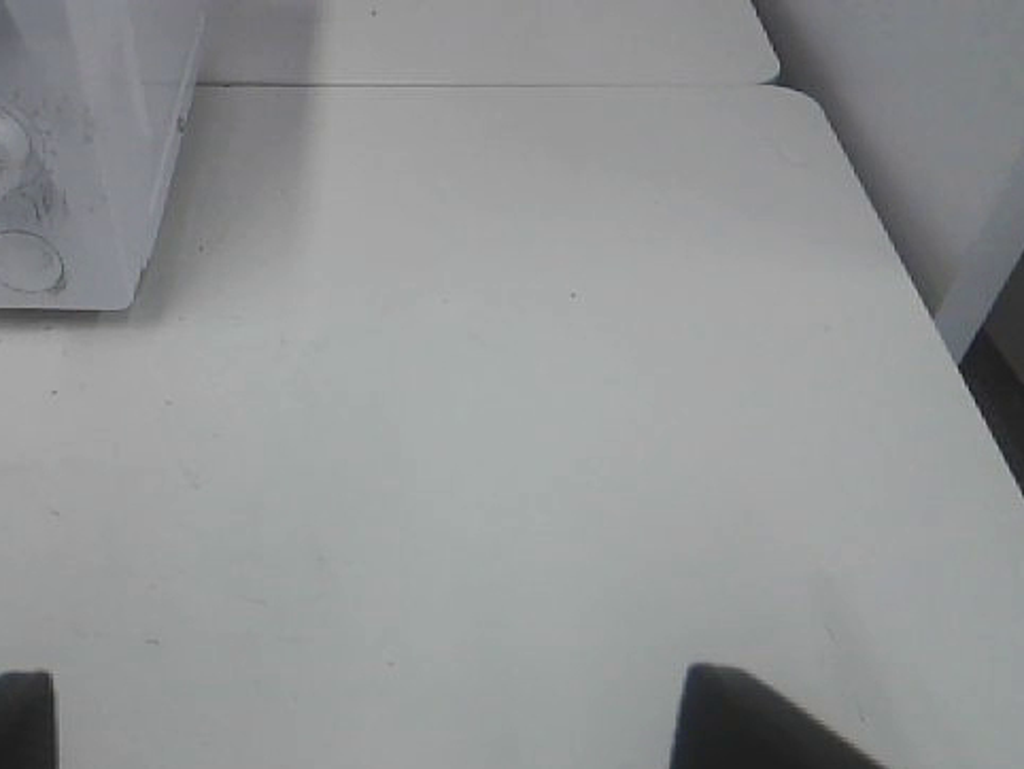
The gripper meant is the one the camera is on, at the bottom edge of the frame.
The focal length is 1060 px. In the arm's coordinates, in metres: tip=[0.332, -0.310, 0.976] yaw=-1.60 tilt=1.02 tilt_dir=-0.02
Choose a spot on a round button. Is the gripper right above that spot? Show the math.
Round button: pixel (22, 260)
Spot straight below the gripper: below the picture
Offset right in the picture ≈ -0.153 m
Offset up in the picture ≈ 0.331 m
Picture right, in the arm's axes = (cos(yaw), sin(yaw)) = (cos(-1.60), sin(-1.60)) = (-0.029, -1.000)
Picture up, in the arm's axes = (-sin(yaw), cos(yaw)) = (1.000, -0.029)
Move = offset right × picture right + offset up × picture up = -0.153 × (-0.029, -1.000) + 0.331 × (1.000, -0.029) = (0.335, 0.143) m
Goal = tip + move = (0.332, -0.310) + (0.335, 0.143) = (0.667, -0.167) m
Distance to move = √(0.335² + 0.143²) = 0.364 m
Lined up (within 0.02 m)? 0.364 ≥ 0.02, so no
